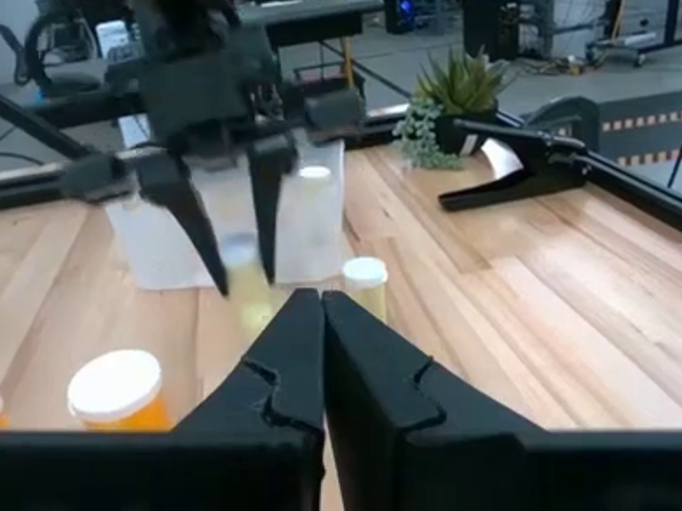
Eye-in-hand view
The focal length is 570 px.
A box must be placed so both the green plant at pixel (x=463, y=86) and the white cap at pixel (x=114, y=384) are to its left in the image. Which one should it sit just beside, the white cap at pixel (x=114, y=384) or the green plant at pixel (x=463, y=86)? The green plant
If depth keying removed only the more distant of the white cap at pixel (x=114, y=384) and the green plant at pixel (x=463, y=86), would the green plant at pixel (x=463, y=86) stay in the picture? No
If the picture were gradually cropped from its right side, which of the white cap at pixel (x=114, y=384) or the green plant at pixel (x=463, y=86) would survive longer? The white cap
Would the green plant at pixel (x=463, y=86) need a longer hook than the white cap at pixel (x=114, y=384) to pull it in to the camera? Yes
